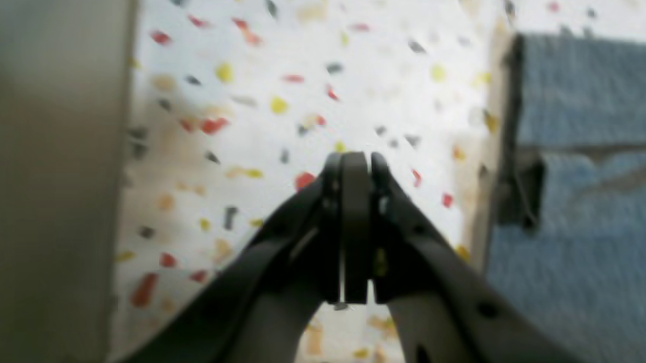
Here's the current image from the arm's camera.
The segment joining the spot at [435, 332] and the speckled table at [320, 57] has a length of 19 centimetres.
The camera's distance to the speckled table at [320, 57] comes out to 22 centimetres.
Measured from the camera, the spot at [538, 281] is 21 centimetres away.
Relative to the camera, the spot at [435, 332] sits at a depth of 7 centimetres.
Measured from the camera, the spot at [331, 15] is 22 centimetres away.
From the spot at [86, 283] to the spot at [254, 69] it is 17 centimetres.
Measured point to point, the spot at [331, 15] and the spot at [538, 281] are 21 centimetres apart.
